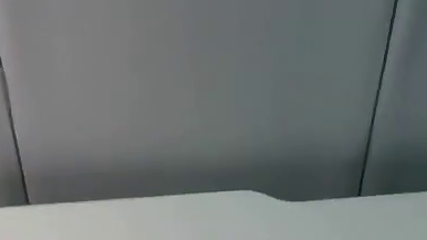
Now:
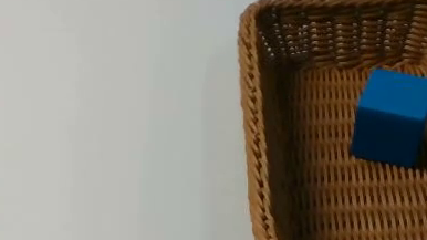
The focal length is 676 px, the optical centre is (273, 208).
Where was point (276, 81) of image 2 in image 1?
out of view
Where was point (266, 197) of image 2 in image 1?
out of view
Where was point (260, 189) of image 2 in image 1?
out of view
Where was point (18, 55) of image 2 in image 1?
out of view
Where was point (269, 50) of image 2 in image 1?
out of view
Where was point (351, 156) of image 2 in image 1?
out of view
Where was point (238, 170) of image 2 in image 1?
out of view
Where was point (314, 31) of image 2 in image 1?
out of view
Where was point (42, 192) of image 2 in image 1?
out of view
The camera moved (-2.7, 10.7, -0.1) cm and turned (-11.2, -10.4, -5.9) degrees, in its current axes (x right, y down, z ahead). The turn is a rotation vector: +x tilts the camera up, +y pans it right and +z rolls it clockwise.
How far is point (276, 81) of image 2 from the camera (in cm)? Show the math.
Match in image 1: out of view, so can't triangulate
Depth by eye ≈ 59.9 cm
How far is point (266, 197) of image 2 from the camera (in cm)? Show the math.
Match in image 1: out of view, so can't triangulate
Depth by eye ≈ 44.1 cm
